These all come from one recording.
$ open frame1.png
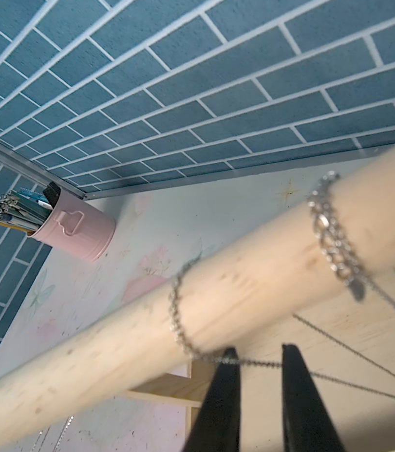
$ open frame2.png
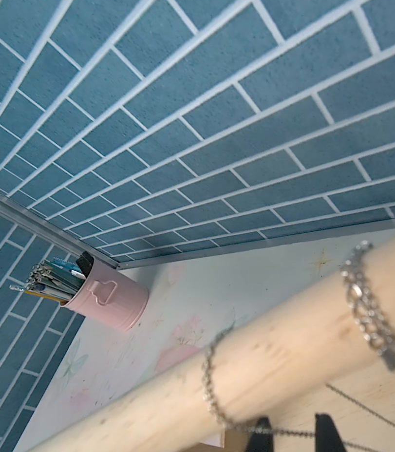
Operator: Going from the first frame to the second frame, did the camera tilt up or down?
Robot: up
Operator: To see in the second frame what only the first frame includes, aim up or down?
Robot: down
